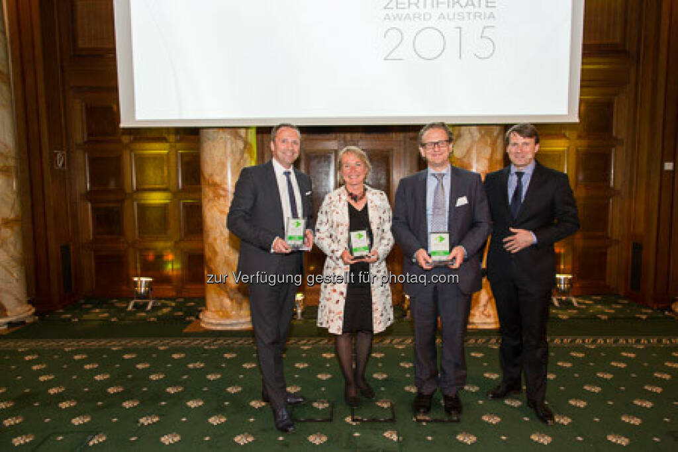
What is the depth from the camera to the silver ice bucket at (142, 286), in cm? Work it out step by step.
Edge pixels: (142, 276), (142, 299)
True size across the view ~ 24.9 cm
Apparent size = 299 - 276 = 23 px
Focal length ~ 450 px
Depth = focal length * true size / apparent size = 450 * 24.9 / 23 = 487.2 cm
